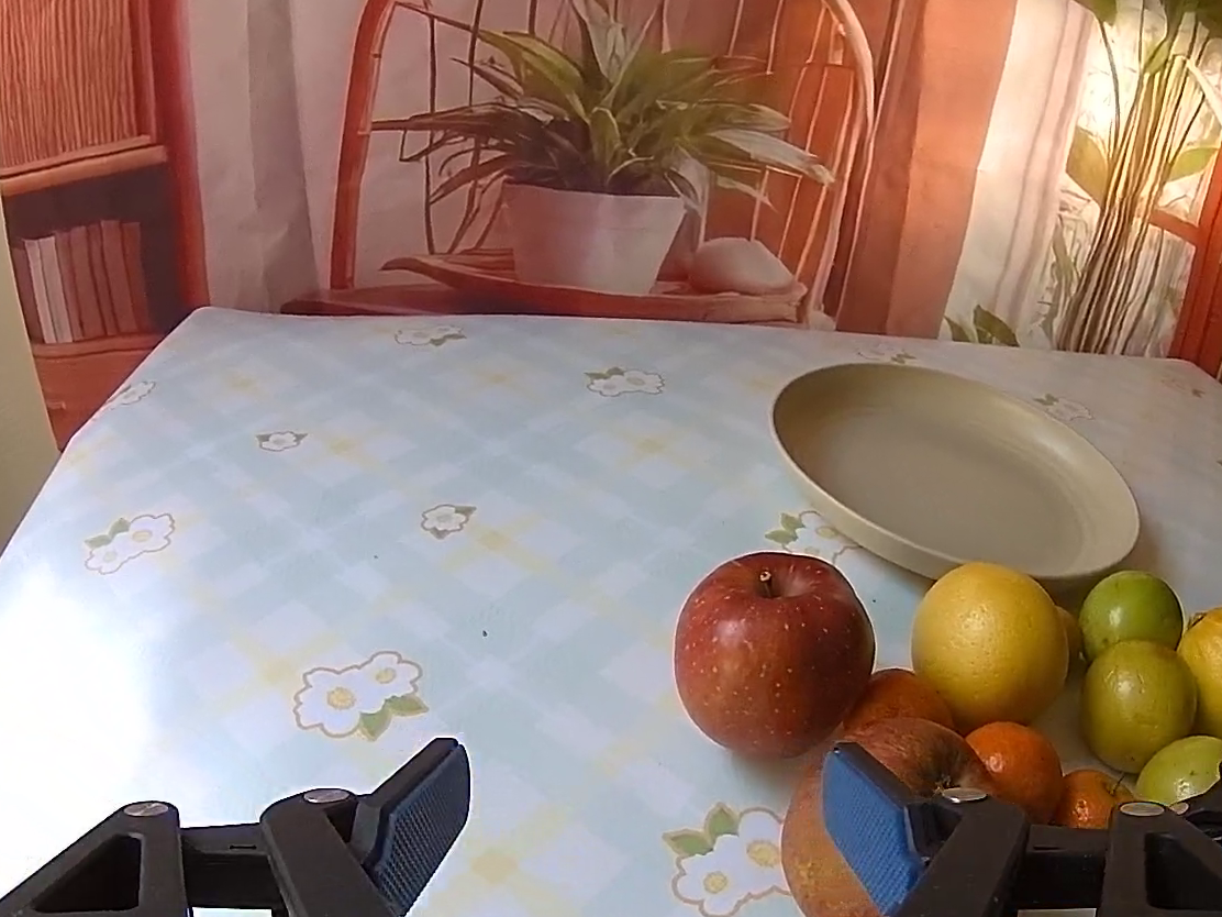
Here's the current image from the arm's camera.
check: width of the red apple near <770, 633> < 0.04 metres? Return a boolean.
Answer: false
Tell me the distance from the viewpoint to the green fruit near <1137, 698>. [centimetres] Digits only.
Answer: 24.0
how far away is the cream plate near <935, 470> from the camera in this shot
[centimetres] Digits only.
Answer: 40.5
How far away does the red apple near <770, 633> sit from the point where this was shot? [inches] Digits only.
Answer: 8.8
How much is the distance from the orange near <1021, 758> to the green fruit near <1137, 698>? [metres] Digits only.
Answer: 0.063
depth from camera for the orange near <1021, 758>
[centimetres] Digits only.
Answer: 21.7
